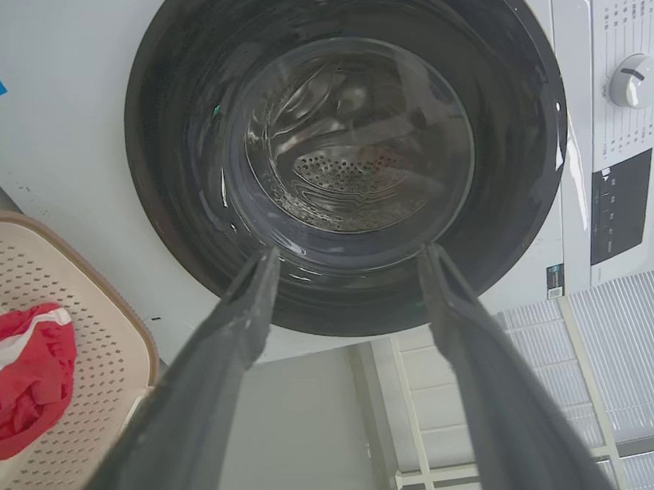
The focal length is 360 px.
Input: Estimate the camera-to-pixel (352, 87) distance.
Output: about 42.3 centimeters
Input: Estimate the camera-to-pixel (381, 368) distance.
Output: about 208.8 centimeters
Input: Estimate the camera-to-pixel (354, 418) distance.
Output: about 166.5 centimeters
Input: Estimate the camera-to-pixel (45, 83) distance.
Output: about 41.1 centimeters
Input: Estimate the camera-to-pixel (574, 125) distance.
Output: about 39.8 centimeters
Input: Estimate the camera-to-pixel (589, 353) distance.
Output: about 170.2 centimeters
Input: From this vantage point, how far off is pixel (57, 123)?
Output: about 43.7 centimeters
